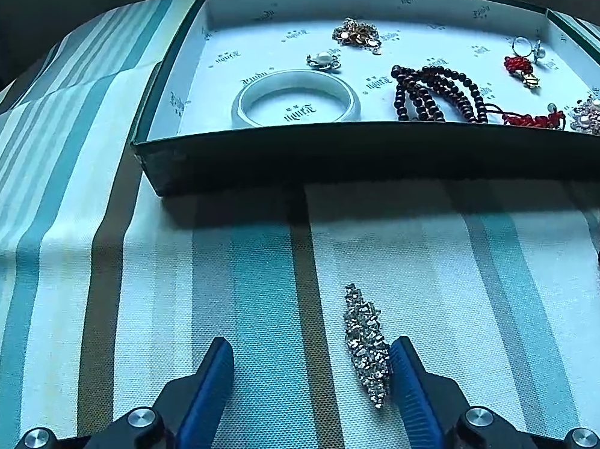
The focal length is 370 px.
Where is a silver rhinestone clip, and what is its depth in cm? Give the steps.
Location: (367, 343)
Opposite edges: (349, 351), (386, 340)
Size in pixels = √((386 - 349)² + (351 - 340)²) = 39 px
Real size ≈ 1.3 cm
Depth = focal length × real size / size in pixels = 370 × 1.3 / 39 = 12.3 cm
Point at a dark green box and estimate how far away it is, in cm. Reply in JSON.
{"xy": [402, 148], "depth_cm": 15.0}
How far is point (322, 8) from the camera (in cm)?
26.4
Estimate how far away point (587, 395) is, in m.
0.112
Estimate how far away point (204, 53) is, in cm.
24.0
